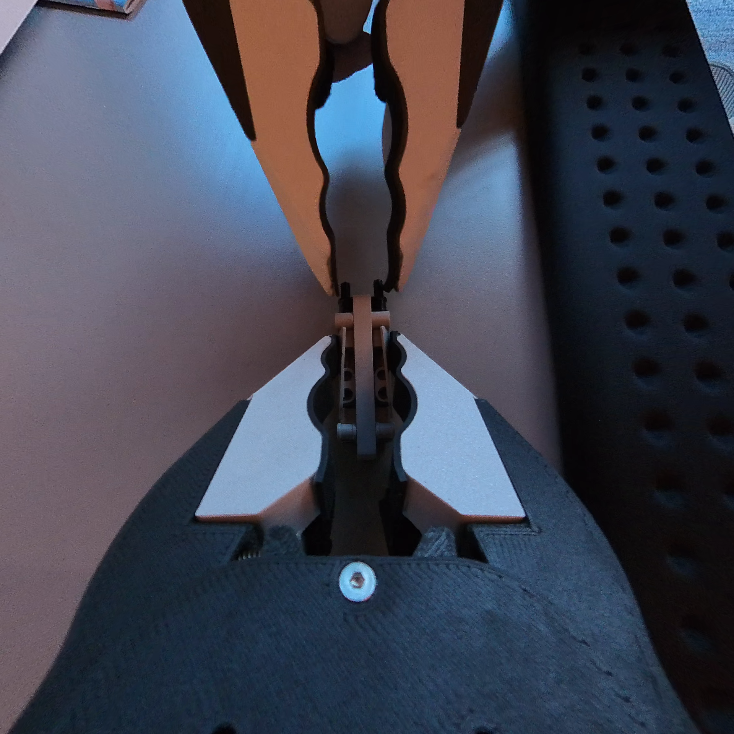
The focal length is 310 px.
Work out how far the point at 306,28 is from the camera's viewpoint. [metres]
Around 0.093 metres.
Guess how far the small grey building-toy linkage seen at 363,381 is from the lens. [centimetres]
Around 13.0 centimetres.
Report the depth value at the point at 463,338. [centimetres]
Around 15.5 centimetres.
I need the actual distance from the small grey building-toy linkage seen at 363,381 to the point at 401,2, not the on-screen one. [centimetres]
Around 12.1 centimetres.
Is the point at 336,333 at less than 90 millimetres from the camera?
Nope.
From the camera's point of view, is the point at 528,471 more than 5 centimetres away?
Yep.
